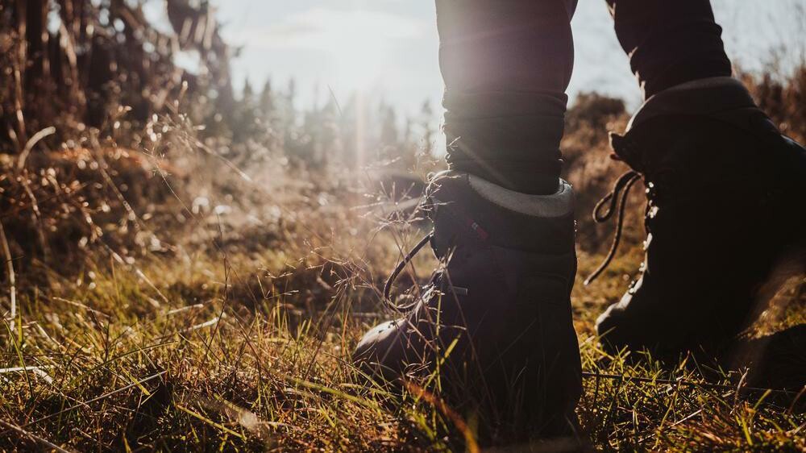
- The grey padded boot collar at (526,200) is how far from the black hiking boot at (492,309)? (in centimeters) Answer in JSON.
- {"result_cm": 9.2}
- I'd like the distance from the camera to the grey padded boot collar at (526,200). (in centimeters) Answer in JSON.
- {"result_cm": 44.1}
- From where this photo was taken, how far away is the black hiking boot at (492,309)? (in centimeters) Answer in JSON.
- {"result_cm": 43.8}
